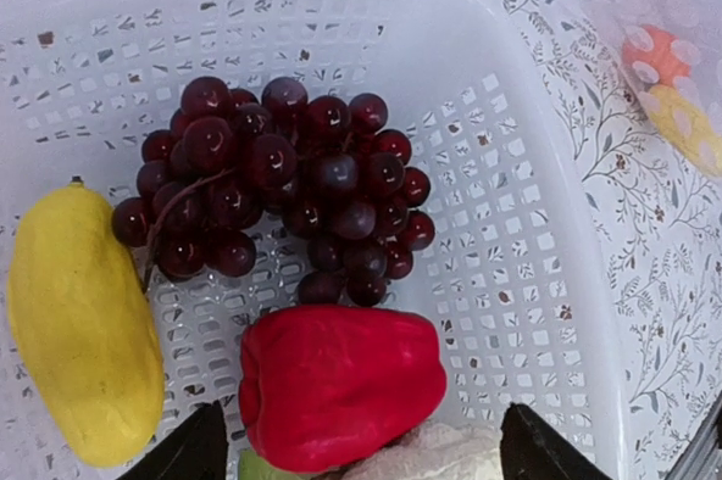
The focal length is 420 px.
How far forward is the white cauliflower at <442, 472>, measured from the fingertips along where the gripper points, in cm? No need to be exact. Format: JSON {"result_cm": 2}
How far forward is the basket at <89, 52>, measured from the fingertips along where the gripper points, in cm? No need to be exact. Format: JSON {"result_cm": 7}
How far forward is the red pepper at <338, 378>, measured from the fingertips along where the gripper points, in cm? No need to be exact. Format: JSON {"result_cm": 4}
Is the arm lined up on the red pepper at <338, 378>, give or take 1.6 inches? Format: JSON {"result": true}
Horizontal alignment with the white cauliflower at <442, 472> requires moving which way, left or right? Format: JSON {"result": "right"}
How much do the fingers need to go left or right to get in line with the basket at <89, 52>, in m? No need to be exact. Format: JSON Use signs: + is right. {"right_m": -0.10}
